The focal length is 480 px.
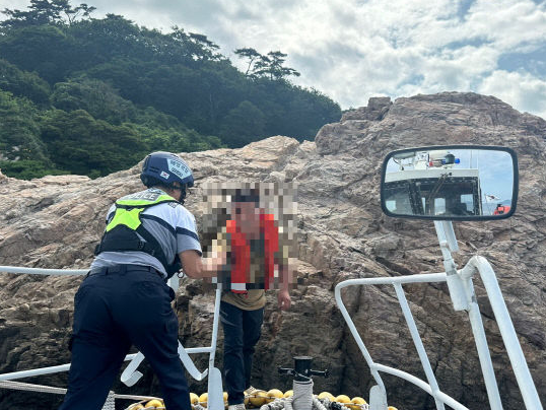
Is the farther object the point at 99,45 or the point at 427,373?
the point at 99,45

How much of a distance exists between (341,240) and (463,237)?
1940mm

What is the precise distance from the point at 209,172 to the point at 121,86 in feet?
107

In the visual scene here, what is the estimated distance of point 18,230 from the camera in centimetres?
830

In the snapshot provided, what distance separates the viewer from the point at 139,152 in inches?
1055

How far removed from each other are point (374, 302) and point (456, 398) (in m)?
1.68

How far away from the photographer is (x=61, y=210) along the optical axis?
346 inches

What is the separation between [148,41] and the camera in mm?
44796

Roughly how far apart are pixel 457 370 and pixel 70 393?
5.67 metres

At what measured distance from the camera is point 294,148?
474 inches

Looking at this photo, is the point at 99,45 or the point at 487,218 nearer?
the point at 487,218

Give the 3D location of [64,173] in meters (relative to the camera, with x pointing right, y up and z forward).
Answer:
(-10.13, 1.54, 23.62)

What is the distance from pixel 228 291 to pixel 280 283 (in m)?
0.36

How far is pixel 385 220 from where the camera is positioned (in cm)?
816

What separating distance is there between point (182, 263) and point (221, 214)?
2.32ft

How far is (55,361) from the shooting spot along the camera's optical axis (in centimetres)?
709

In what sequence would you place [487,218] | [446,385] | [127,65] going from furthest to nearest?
1. [127,65]
2. [446,385]
3. [487,218]

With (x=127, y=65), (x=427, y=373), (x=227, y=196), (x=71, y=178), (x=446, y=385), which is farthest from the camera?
(x=127, y=65)

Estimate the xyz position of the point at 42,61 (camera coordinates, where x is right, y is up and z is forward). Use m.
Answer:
(-18.39, 11.42, 39.17)

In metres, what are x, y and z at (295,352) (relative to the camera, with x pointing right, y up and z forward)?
(0.32, -2.06, 6.55)

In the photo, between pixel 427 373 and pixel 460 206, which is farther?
pixel 427 373

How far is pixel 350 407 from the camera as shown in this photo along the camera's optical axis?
3.28 m

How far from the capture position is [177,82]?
4038 cm
